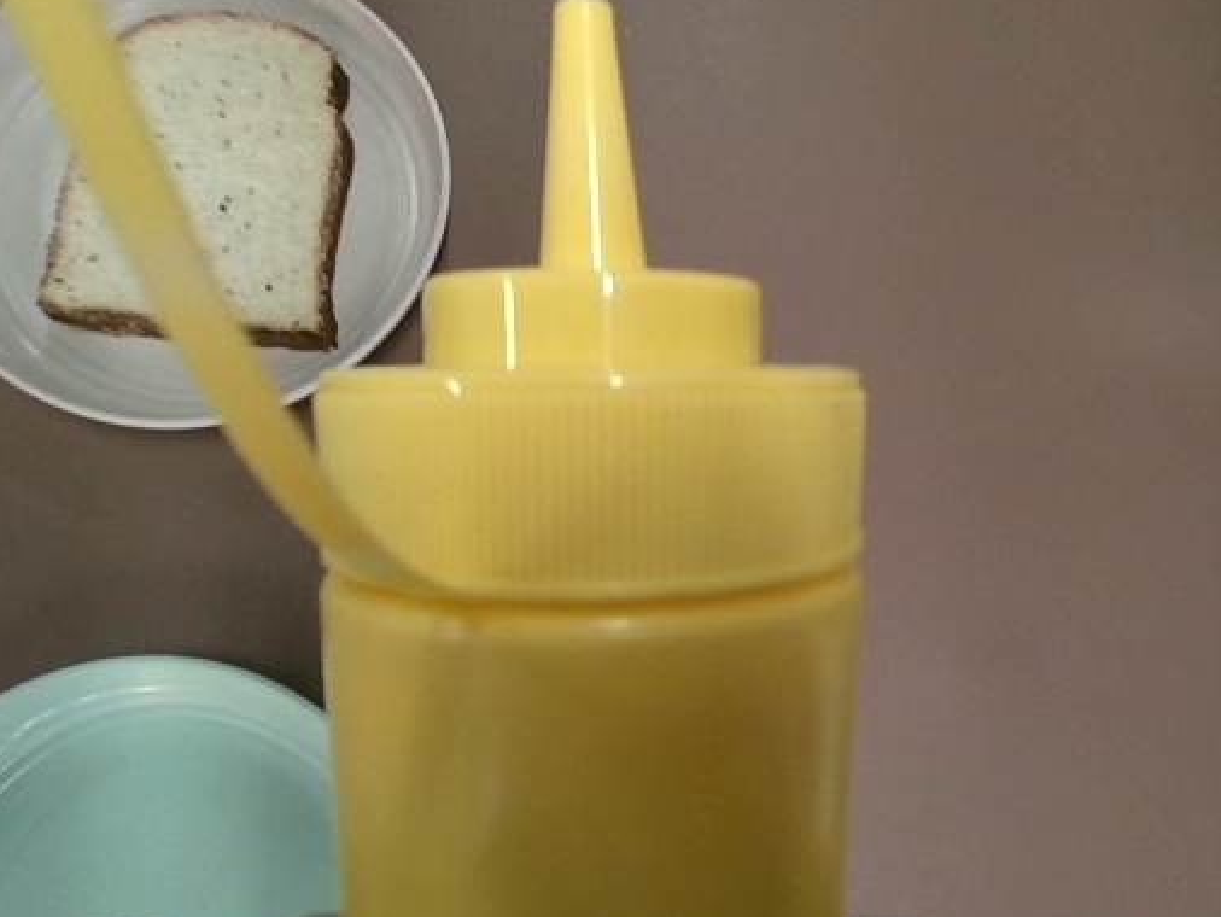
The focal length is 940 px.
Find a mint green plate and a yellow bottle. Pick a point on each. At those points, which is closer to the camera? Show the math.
Mint green plate: at (150, 790), depth ≈ 33.0 cm
Yellow bottle: at (597, 742), depth ≈ 8.2 cm
Depths: 8.2 < 33.0
Closer to the camera: yellow bottle
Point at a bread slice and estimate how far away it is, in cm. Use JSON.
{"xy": [242, 95], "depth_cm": 37.6}
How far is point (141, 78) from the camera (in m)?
0.371
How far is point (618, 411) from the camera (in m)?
0.078
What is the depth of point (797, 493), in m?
0.087
